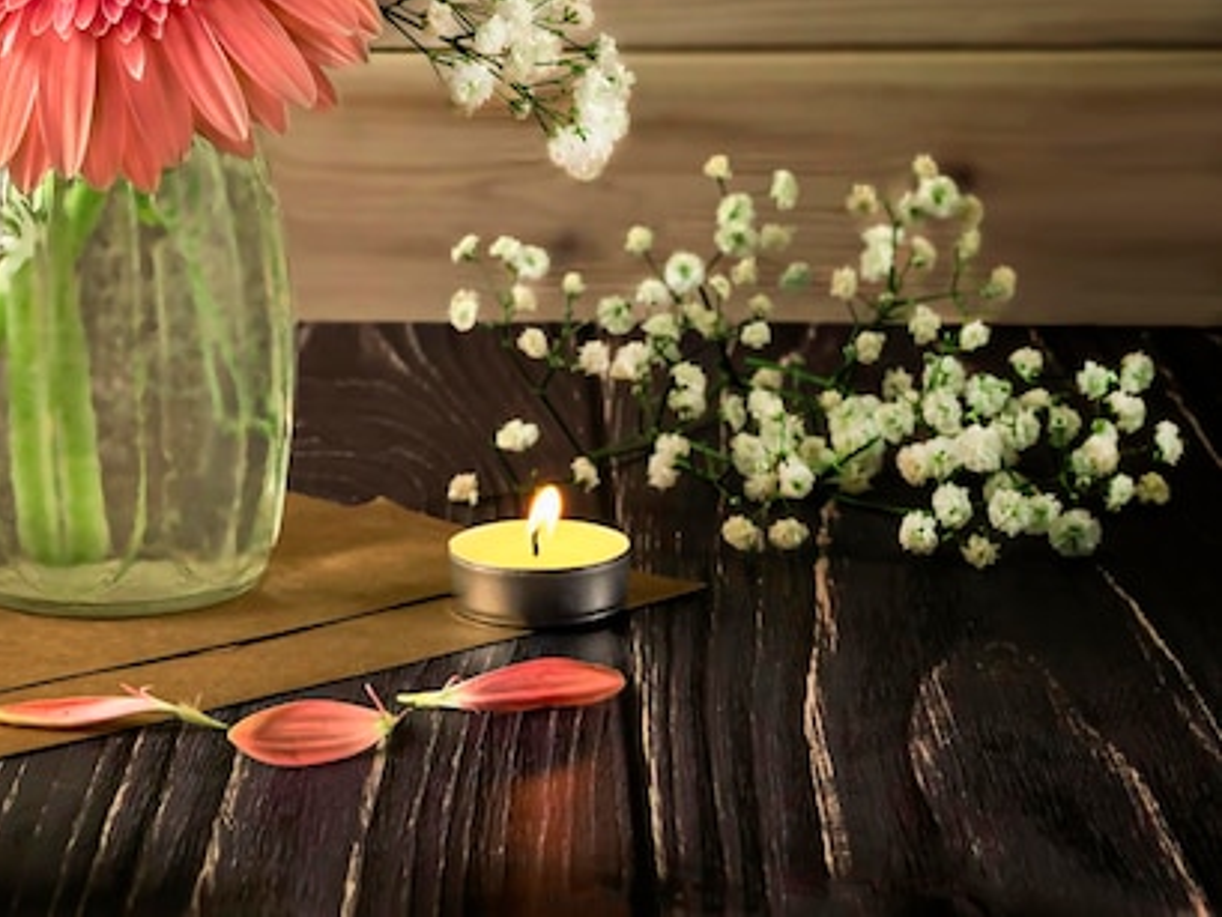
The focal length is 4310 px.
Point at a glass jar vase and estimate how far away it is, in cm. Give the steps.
Location: (109, 386)
Endpoints: (109, 189), (109, 613)
Span in pixels = 613 - 189 = 424 px
Real span ~ 8.9 cm
Distance = focal length * real span / span in pixels = 4310 * 8.9 / 424 = 90.5 cm
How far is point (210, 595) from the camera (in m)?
0.917
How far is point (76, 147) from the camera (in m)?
0.846
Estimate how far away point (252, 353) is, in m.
0.902
